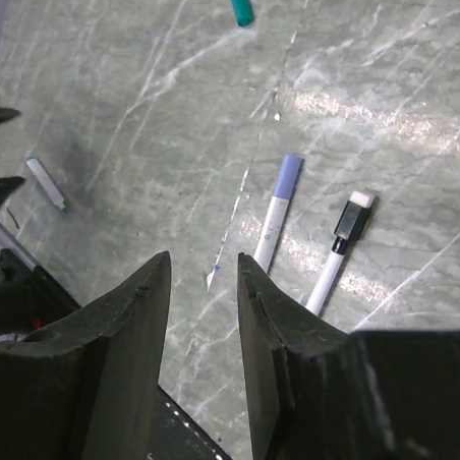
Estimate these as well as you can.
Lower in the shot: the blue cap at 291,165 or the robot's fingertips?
the robot's fingertips

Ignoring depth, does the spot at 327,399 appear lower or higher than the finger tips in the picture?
lower

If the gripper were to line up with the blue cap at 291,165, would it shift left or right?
right

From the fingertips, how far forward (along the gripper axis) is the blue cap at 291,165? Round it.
~12 cm

